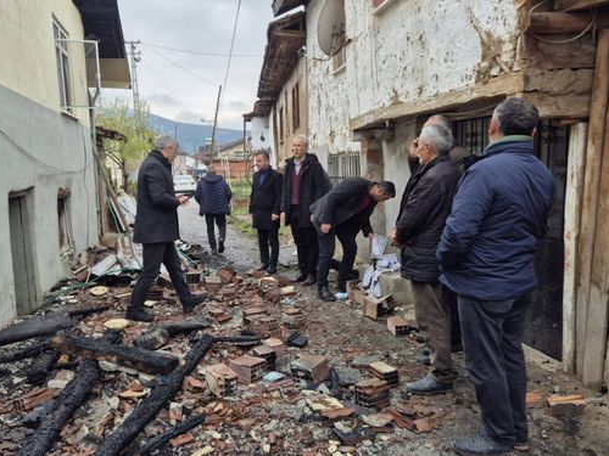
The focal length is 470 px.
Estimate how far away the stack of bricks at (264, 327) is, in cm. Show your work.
Edge pixels: (250, 326), (281, 326)
Actual span ≈ 33.0 cm
Apparent span = 281 − 250 = 31 px
Distance = focal length × actual span / apparent span = 470 × 33.0 / 31 = 500.3 cm
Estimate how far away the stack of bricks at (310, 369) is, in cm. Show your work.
Edge pixels: (290, 368), (329, 368)
Actual span ≈ 33.1 cm
Apparent span = 329 − 290 = 39 px
Distance = focal length × actual span / apparent span = 470 × 33.1 / 39 = 398.9 cm
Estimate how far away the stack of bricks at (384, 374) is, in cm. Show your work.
Edge pixels: (369, 363), (398, 384)
Actual span ≈ 28.8 cm
Apparent span = √((398 − 369)² + (384 − 363)²) = 36 px
Distance = focal length × actual span / apparent span = 470 × 28.8 / 36 = 376.0 cm
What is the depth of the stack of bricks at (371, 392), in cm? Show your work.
Edge pixels: (353, 392), (390, 392)
Actual span ≈ 27.1 cm
Apparent span = 390 − 353 = 37 px
Distance = focal length × actual span / apparent span = 470 × 27.1 / 37 = 344.2 cm
